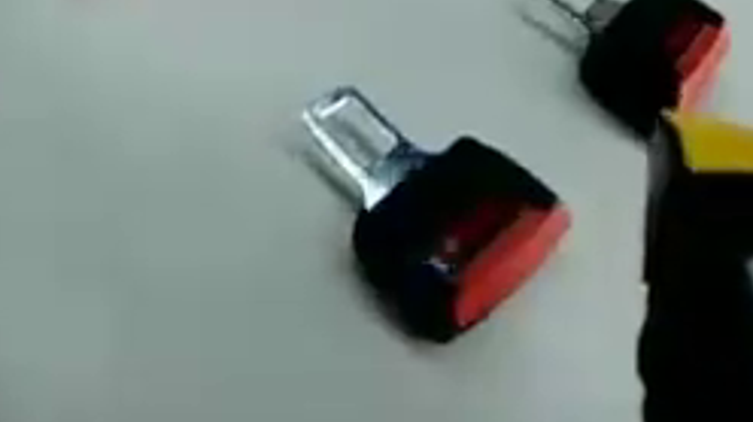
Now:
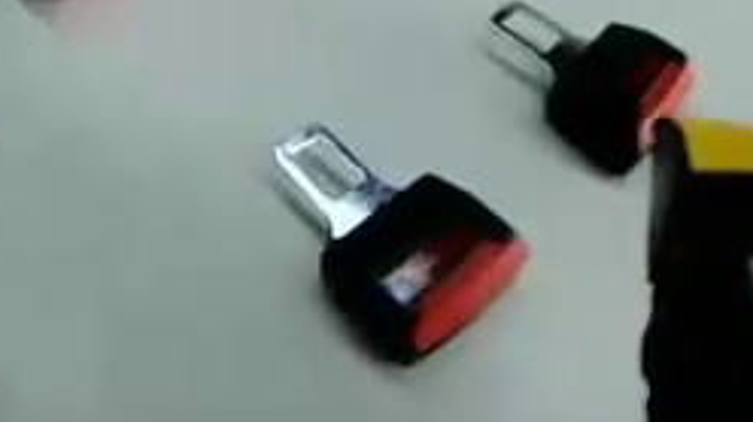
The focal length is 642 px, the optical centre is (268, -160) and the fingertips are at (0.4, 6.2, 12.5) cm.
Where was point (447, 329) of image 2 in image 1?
[487, 302]
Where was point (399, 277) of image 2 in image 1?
[435, 248]
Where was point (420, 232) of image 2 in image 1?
[457, 199]
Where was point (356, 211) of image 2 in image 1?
[388, 177]
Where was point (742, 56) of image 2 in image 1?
out of view
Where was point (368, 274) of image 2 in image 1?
[403, 245]
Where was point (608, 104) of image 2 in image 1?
[644, 67]
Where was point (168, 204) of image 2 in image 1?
[190, 171]
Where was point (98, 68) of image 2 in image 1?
[115, 30]
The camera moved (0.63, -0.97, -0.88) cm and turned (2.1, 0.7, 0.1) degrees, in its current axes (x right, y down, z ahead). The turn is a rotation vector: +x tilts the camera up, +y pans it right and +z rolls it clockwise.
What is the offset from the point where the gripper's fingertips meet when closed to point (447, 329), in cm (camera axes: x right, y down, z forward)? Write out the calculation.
Same point in image 1: (487, 302)
Lens distortion: too large to triangulate
Estimated depth ≈ 13.3 cm
Right of the camera ≈ 4.9 cm
Down from the camera ≈ 13.4 cm
Offset = (right, down, depth) − fingertips = (4.9, 13.4, 13.3) − (0.4, 6.2, 12.5) = (4.5, 7.2, 0.8) cm
Between the fingers? no
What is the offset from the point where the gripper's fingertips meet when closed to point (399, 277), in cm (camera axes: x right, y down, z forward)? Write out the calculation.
Same point in image 1: (435, 248)
Lens distortion: too large to triangulate
Estimated depth ≈ 14.4 cm
Right of the camera ≈ 3.6 cm
Down from the camera ≈ 12.0 cm
Offset = (right, down, depth) − fingertips = (3.6, 12.0, 14.4) − (0.4, 6.2, 12.5) = (3.2, 5.8, 1.9) cm
Between the fingers? no
